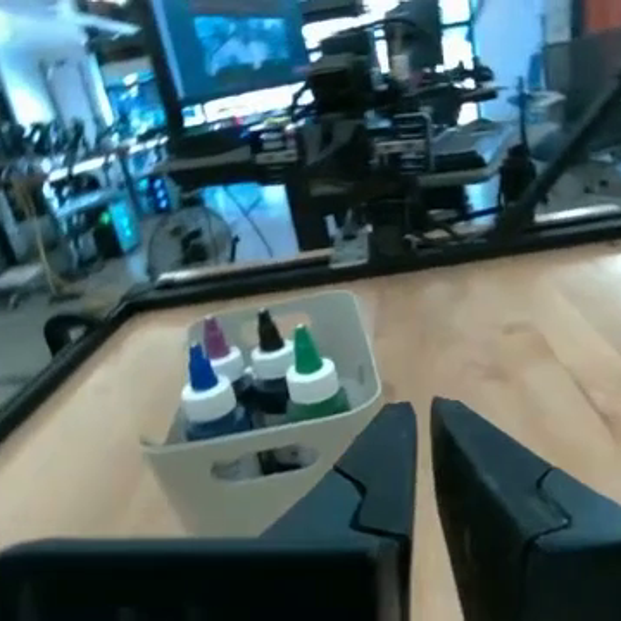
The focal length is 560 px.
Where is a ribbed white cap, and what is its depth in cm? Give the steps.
Position in the image: (313, 387)
Endpoints: (289, 387), (336, 377)
Span in the image = √((336 − 289)² + (387 − 377)²) = 48 px
Real span ≈ 2.5 cm
Distance = focal length × real span ÷ span in the image = 560 × 2.5 ÷ 48 = 29.2 cm
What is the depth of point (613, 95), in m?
0.666
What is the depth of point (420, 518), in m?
0.327
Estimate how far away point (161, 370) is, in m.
0.584
